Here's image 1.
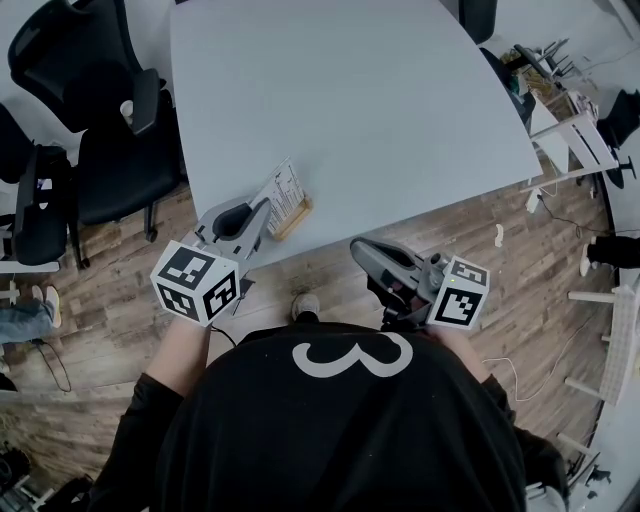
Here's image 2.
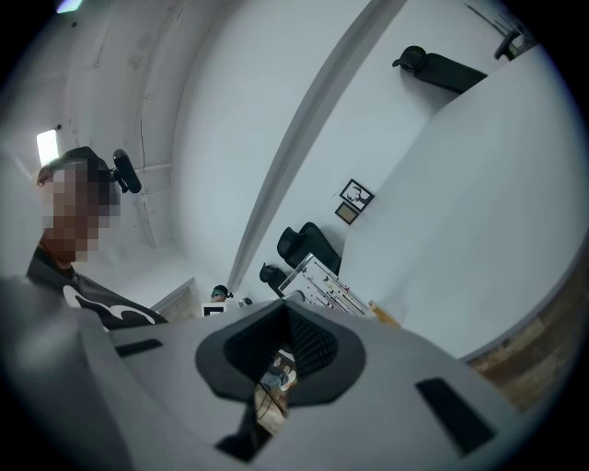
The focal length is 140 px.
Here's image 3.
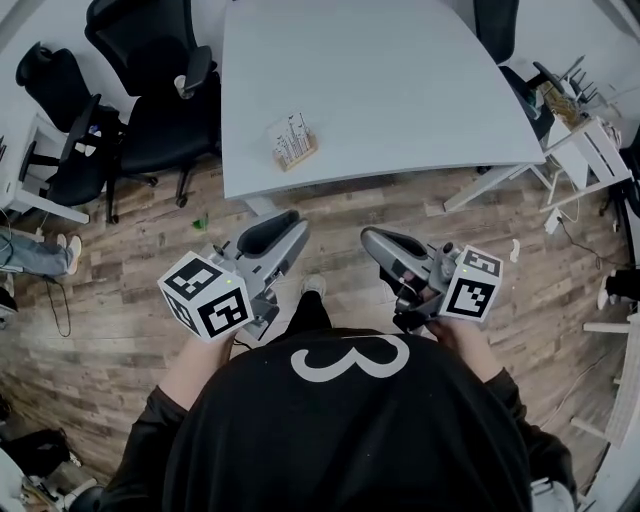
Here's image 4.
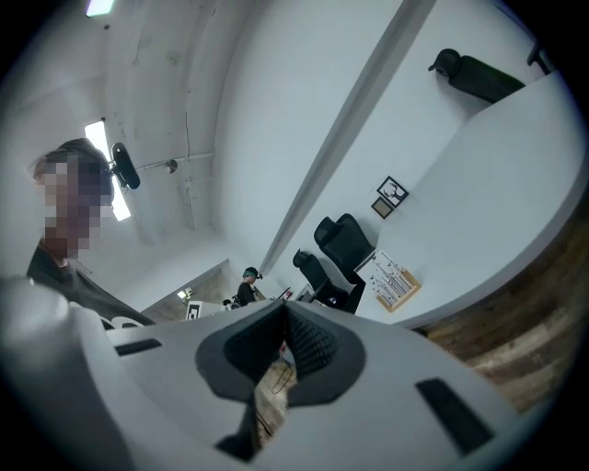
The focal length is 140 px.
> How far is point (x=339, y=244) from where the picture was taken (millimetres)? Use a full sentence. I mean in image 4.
As far as I can tell, point (x=339, y=244) is 1196 mm from the camera.
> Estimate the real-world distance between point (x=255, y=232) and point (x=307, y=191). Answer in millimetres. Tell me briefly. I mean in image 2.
The straight-line distance between point (x=255, y=232) and point (x=307, y=191) is 707 mm.
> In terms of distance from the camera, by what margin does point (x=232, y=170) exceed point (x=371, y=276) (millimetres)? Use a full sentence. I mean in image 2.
Point (x=232, y=170) is more remote from the camera than point (x=371, y=276) by 743 mm.
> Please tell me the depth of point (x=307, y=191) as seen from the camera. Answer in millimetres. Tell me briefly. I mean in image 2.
The distance from the camera to point (x=307, y=191) is 1037 mm.
